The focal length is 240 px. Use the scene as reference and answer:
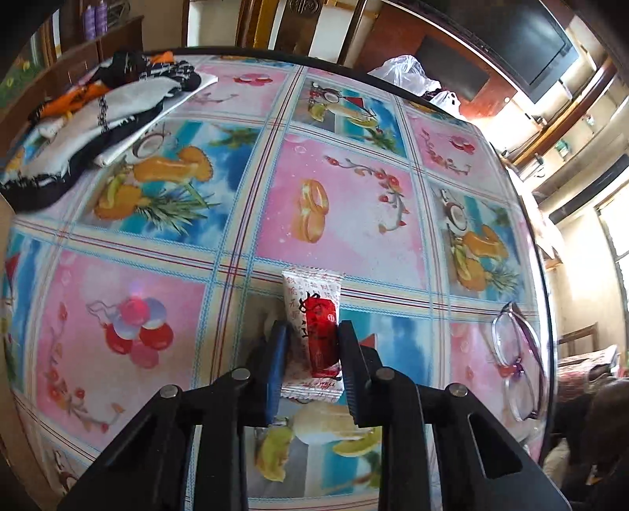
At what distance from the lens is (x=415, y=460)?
4.0 cm

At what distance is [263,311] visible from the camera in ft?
0.428

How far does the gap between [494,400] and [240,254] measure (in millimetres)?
242

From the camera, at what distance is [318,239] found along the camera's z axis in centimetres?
15.8

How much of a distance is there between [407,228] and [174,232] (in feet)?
0.562

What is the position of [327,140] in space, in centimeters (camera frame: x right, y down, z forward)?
(1.3, -11.5, 20.2)

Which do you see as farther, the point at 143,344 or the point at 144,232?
the point at 144,232

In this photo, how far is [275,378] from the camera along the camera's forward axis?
0.082m

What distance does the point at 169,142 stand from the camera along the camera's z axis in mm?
160

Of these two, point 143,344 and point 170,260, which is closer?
point 143,344

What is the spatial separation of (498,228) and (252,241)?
0.264m

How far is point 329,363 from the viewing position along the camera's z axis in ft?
0.342

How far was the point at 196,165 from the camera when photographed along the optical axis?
0.157 meters

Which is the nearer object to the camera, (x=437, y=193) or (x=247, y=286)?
(x=247, y=286)

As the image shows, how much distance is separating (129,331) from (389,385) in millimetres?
134

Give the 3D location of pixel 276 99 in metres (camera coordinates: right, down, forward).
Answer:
(-0.040, -0.177, 0.213)

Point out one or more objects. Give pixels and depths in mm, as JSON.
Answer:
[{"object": "fruit-print tablecloth", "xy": [337, 196], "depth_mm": 177}]

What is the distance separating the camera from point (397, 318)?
0.499ft
